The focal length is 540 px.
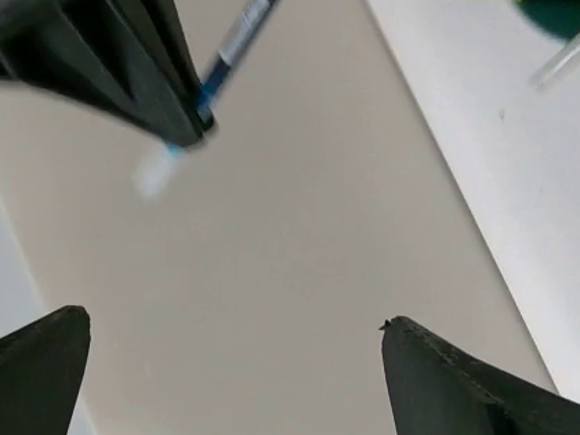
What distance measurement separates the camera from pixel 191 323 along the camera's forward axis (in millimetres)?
602

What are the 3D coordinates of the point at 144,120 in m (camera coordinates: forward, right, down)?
(0.239, -0.064, -0.042)

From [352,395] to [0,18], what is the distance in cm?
50.5

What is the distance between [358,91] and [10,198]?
0.445 meters

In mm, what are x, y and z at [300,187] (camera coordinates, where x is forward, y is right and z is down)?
(659, 12, -35)

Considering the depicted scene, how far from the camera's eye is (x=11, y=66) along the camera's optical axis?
226mm

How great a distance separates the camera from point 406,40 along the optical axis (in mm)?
666

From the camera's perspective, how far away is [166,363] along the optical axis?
0.587m

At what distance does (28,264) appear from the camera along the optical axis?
611 millimetres

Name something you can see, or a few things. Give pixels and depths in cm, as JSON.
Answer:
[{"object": "slanting pen", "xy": [249, 18], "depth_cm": 22.0}]

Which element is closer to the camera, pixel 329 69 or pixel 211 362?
pixel 211 362

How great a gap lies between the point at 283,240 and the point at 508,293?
0.267m

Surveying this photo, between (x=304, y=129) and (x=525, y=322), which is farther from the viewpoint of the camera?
(x=304, y=129)

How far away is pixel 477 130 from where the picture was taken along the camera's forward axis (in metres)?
0.586

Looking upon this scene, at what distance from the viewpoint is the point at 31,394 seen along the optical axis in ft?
0.356

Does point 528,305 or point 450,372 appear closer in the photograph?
point 450,372

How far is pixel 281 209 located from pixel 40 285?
0.293 metres

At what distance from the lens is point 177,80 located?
23.1cm
